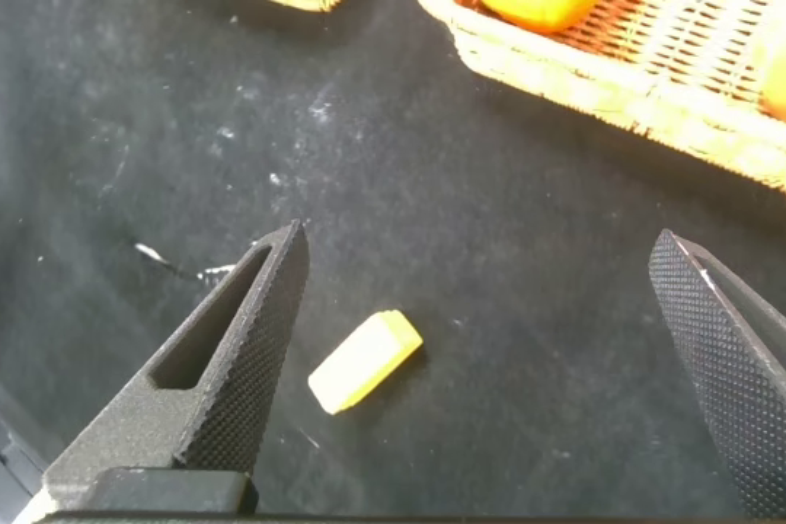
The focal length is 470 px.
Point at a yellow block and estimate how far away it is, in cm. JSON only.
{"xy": [383, 341], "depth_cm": 27.6}
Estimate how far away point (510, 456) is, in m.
0.276
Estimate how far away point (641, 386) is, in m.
0.252
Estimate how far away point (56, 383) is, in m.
0.420
